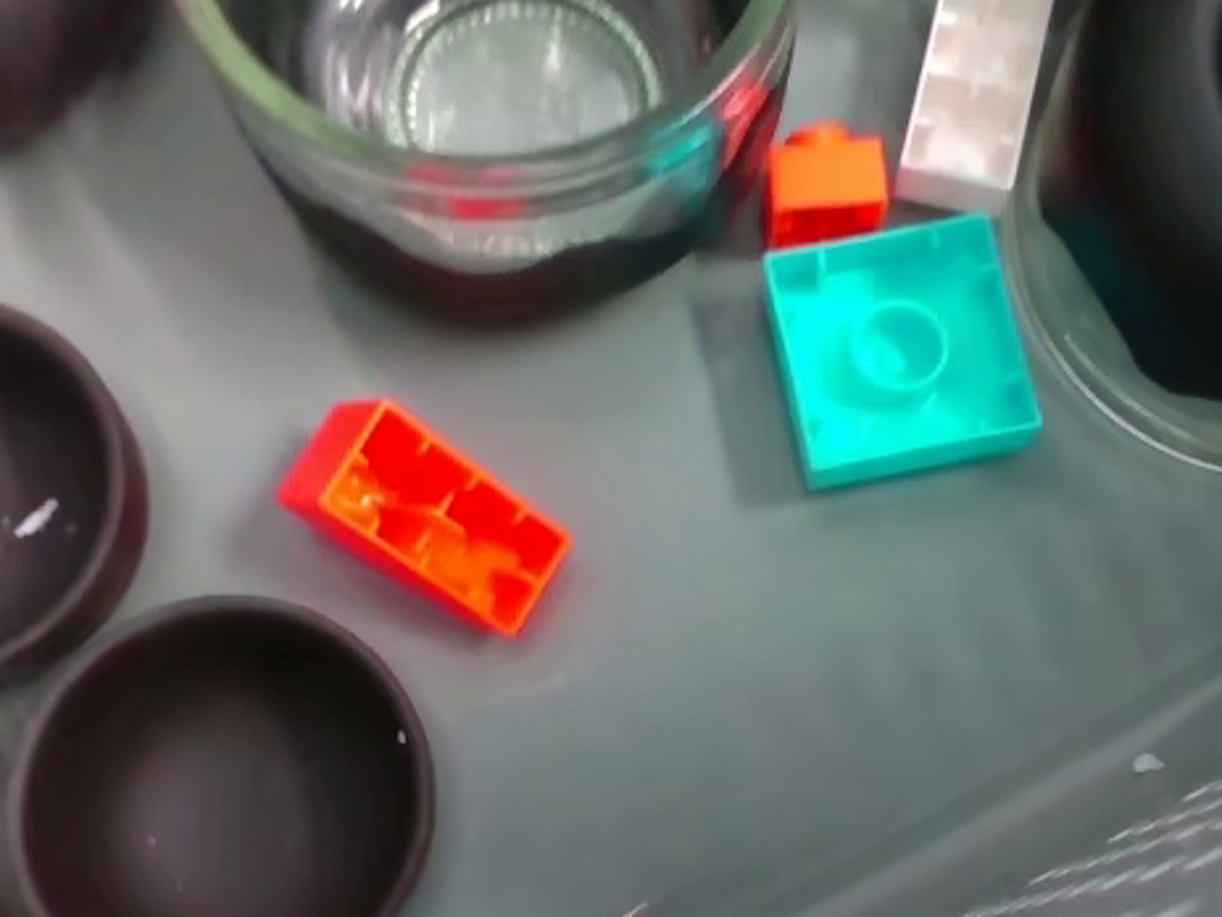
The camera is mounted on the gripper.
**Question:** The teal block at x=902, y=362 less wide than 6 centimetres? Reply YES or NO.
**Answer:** YES

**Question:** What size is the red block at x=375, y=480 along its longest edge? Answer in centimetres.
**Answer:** 3.5

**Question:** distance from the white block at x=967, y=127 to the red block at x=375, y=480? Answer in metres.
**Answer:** 0.093

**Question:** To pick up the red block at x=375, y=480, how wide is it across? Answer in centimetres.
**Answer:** 1.8

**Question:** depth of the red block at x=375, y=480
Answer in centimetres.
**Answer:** 20.4

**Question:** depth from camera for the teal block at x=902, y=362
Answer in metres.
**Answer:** 0.217

